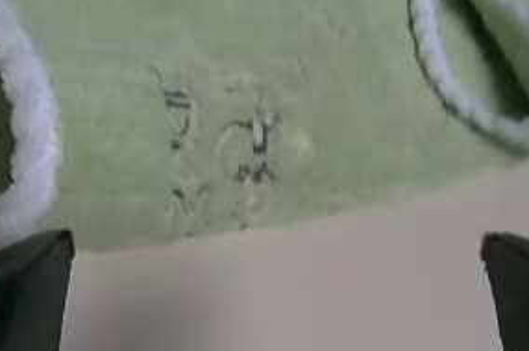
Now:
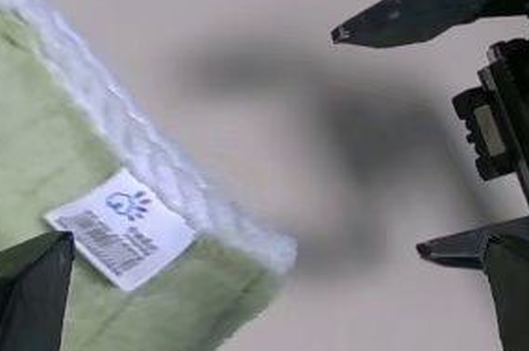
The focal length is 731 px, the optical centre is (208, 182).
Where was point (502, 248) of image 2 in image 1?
on the gripper
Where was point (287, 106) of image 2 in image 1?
out of view
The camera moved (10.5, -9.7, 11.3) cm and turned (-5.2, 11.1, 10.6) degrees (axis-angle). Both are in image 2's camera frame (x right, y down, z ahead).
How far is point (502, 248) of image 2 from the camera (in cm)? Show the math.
Same point in image 1: it moves with the camera, so can't triangulate
Depth ≈ 11.6 cm
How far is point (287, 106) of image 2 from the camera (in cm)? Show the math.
Same point in image 1: out of view, so can't triangulate
Depth ≈ 32.8 cm
